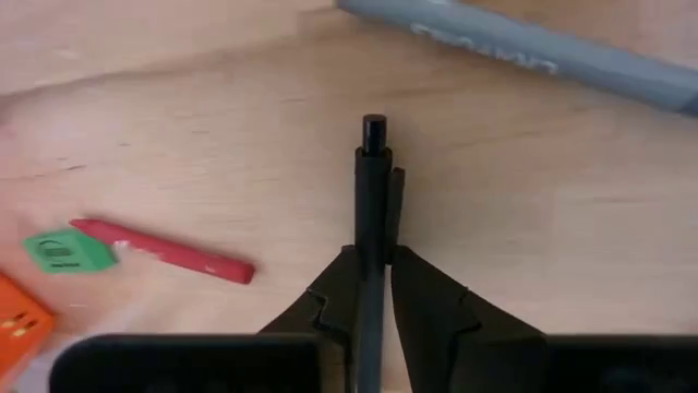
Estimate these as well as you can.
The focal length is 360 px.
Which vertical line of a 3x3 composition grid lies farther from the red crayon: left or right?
right
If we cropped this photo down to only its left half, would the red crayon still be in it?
yes
